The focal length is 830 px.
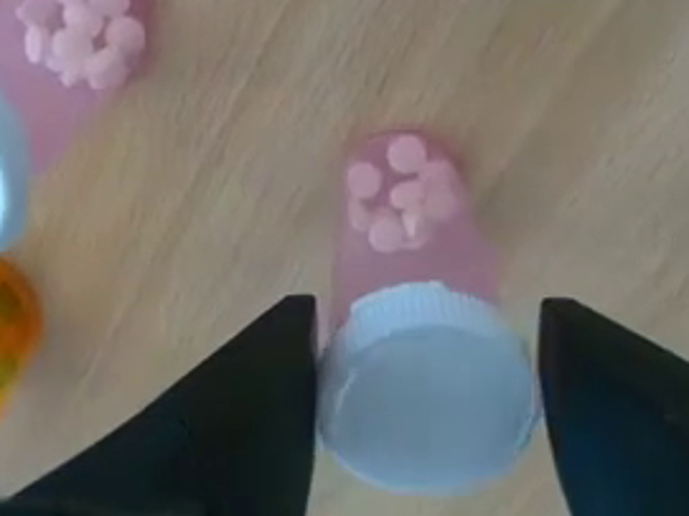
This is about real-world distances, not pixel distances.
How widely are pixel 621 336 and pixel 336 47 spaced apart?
0.07m

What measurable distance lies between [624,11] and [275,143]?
0.210 feet

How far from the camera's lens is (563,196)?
0.15 metres

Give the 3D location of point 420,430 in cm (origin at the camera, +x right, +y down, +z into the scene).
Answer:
(0.9, 2.0, 9.8)

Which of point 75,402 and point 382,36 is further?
point 75,402

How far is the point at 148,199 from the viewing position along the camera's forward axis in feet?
0.51

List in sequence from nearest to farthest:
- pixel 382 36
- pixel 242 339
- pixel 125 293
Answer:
pixel 242 339
pixel 382 36
pixel 125 293

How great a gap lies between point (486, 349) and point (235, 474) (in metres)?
0.04

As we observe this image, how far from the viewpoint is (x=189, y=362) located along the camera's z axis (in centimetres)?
17.8

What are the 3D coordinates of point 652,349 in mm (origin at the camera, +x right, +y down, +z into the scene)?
(33, 10, 89)

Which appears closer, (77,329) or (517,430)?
(517,430)

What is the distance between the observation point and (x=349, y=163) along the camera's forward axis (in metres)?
0.15

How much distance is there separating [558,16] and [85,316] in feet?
0.36

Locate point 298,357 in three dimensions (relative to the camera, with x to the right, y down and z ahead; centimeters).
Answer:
(-0.5, 1.0, 8.9)

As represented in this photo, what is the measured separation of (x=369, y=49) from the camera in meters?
0.14

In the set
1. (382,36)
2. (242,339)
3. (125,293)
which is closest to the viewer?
(242,339)

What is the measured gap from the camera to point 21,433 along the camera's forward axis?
0.19m

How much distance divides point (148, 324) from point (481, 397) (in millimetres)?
95

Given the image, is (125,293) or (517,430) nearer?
(517,430)

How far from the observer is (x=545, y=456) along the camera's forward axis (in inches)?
7.29

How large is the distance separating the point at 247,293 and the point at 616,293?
72 mm

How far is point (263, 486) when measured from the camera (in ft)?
0.24

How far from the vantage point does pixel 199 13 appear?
13.7 cm
